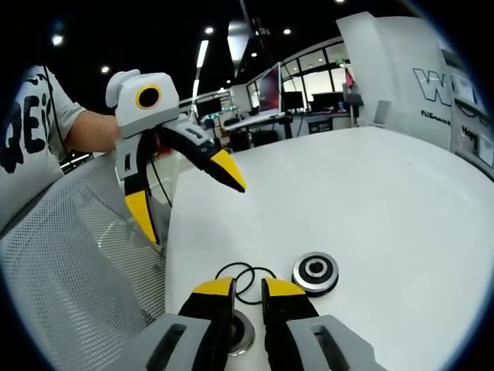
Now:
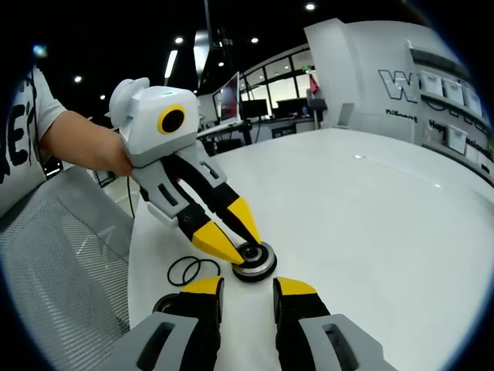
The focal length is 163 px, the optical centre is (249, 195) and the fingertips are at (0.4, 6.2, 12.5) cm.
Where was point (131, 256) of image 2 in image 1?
[169, 252]
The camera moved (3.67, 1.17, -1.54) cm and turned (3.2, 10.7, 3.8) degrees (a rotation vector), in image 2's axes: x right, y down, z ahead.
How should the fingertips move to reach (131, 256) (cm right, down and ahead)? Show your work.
Match in image 1: (169, 252)
Lens distortion: too large to triangulate
Estimated depth ≈ 18.5 cm
Right of the camera ≈ -17.5 cm
Down from the camera ≈ 9.1 cm
From the fingertips = (right, down, depth) - fingertips = (-17.5, 9.1, 18.5) - (0.4, 6.2, 12.5) = (-17.9, 2.9, 6.0) cm
Is that point where the fingertips would close? no
